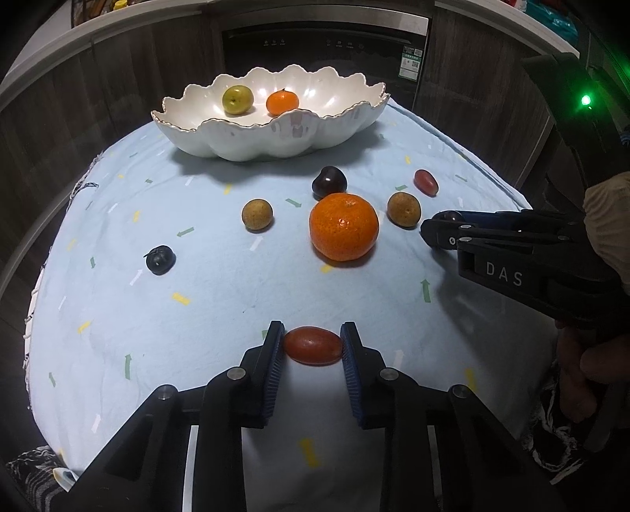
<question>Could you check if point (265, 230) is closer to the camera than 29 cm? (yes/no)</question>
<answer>yes</answer>
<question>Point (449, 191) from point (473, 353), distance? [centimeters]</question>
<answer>about 16.2 cm</answer>
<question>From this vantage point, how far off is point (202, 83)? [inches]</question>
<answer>about 21.4 in</answer>
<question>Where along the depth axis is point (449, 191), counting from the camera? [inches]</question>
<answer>about 8.1 in</answer>
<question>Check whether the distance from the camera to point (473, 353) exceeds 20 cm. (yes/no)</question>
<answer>no</answer>
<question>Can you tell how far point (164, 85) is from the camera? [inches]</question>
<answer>about 17.1 in</answer>
